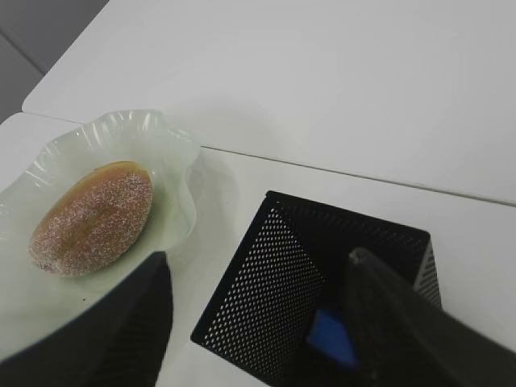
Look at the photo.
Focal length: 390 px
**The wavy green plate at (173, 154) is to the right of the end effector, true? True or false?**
False

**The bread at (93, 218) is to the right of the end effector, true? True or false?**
False

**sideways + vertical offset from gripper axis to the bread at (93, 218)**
Left 0.121 metres / down 0.080 metres

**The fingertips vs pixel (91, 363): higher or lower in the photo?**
Higher

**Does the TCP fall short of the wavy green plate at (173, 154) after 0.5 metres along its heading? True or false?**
False

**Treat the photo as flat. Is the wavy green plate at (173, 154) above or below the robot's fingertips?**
Above

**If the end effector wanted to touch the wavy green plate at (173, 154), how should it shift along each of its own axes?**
Left 0.067 metres / down 0.050 metres / forward 0.224 metres

